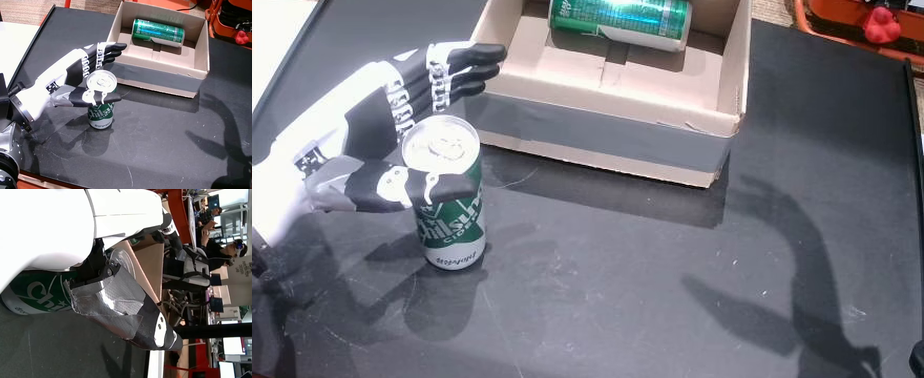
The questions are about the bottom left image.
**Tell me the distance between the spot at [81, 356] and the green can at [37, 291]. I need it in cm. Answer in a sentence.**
The distance of the spot at [81, 356] from the green can at [37, 291] is about 16.7 cm.

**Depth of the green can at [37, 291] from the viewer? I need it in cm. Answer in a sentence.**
The camera sees the green can at [37, 291] at a depth of 19.0 cm.

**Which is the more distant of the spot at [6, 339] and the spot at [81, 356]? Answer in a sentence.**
Comparing how far the spot at [6, 339] and the spot at [81, 356] are from the camera, the farther is the spot at [81, 356].

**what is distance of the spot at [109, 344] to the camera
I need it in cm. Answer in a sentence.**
The spot at [109, 344] has a depth from the camera of 39.5 cm.

